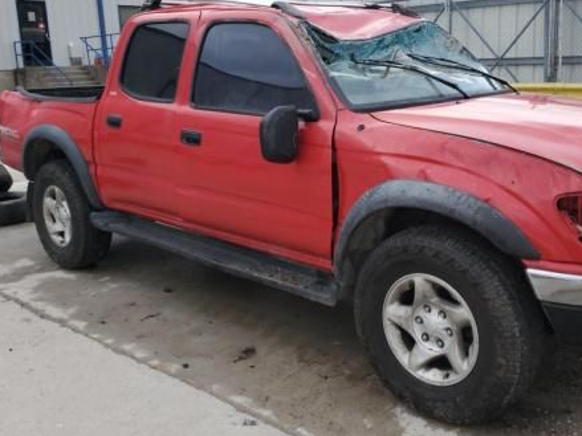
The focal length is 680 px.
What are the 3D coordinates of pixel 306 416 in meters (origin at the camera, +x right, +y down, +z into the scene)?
(0.07, 0.90, 3.06)

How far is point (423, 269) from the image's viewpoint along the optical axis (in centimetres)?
280

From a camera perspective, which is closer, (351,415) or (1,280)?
(351,415)

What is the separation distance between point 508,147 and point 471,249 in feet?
1.42

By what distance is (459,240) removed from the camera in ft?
8.93

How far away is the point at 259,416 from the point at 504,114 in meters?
1.78

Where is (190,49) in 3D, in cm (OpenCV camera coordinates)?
(-59, -99, 401)

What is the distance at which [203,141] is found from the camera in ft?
12.4

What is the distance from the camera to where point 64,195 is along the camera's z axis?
5119mm

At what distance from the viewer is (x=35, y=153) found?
5.42 m

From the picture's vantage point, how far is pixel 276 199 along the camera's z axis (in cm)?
345

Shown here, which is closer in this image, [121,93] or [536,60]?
[121,93]

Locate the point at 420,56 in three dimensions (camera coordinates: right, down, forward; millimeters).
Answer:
(747, -931, 3830)

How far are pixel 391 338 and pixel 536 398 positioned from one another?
0.75 meters

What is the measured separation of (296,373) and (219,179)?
112cm

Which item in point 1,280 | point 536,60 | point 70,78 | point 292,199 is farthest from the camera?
point 70,78

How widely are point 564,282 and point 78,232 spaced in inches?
144

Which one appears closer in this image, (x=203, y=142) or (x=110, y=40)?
(x=203, y=142)

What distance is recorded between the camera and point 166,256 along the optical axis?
219 inches

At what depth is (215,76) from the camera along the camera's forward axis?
384cm

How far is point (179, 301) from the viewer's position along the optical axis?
4.58m

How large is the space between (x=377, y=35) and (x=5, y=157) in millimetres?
3593

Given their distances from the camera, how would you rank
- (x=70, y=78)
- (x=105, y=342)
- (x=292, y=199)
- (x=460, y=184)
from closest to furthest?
(x=460, y=184)
(x=292, y=199)
(x=105, y=342)
(x=70, y=78)
